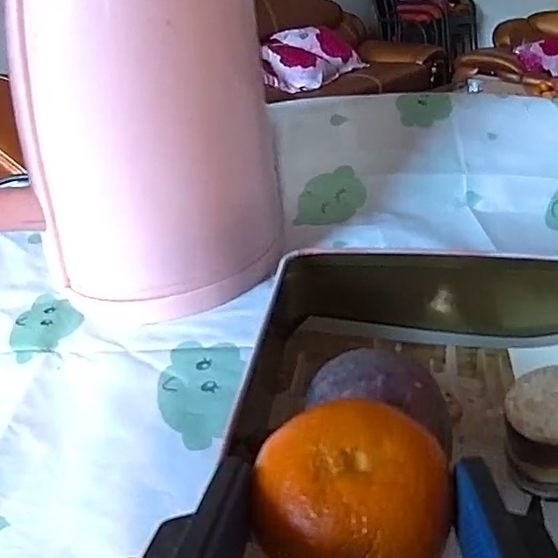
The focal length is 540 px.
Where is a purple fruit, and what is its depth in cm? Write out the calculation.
Location: (380, 381)
Edges: (318, 369), (448, 412)
Apparent size = sqrt((448 - 318)**2 + (412 - 369)**2) = 137 px
Actual size ~ 4.1 cm
Depth = focal length * actual size / apparent size = 540 * 4.1 / 137 = 16.2 cm
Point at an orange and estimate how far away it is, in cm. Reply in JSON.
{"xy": [351, 500], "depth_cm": 10.3}
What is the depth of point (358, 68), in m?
2.85
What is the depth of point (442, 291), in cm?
23.0
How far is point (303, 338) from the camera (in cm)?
23.5
